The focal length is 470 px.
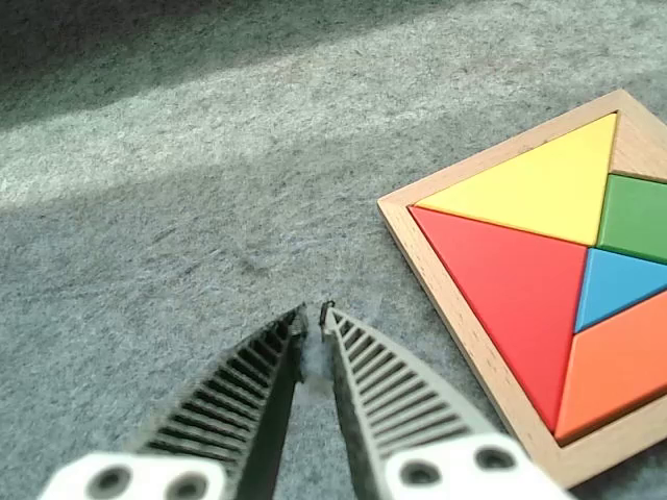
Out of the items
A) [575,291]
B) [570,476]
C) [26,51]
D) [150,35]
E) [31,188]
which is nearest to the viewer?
[570,476]

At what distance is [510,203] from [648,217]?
0.048 metres

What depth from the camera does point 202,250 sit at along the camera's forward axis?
217 mm

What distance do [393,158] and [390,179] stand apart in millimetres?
12

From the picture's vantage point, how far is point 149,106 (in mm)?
276

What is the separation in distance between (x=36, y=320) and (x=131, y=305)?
0.048 metres

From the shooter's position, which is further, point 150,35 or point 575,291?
point 150,35

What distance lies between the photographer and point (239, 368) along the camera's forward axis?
105mm

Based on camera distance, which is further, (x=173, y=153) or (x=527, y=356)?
(x=173, y=153)

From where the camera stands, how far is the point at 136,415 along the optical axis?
0.605ft

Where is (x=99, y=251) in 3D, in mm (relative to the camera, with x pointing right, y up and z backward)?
(-113, -1, -229)

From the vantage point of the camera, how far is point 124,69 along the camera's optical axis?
299mm

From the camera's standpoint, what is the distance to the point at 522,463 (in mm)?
74

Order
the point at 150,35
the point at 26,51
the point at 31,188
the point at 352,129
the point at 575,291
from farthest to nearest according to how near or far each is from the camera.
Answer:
the point at 26,51 > the point at 150,35 > the point at 31,188 > the point at 352,129 > the point at 575,291

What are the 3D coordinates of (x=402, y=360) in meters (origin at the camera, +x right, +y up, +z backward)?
(0.016, -0.025, -0.104)

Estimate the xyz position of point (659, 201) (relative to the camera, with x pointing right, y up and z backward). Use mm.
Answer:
(121, 18, -175)

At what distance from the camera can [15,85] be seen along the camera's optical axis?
318 millimetres

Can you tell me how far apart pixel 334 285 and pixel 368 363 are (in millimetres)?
89

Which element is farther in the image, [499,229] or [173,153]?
[173,153]

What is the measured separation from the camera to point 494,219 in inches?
7.30

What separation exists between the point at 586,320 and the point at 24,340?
23.1cm

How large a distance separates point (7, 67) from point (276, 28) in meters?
0.201

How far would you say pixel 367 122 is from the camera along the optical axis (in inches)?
9.22
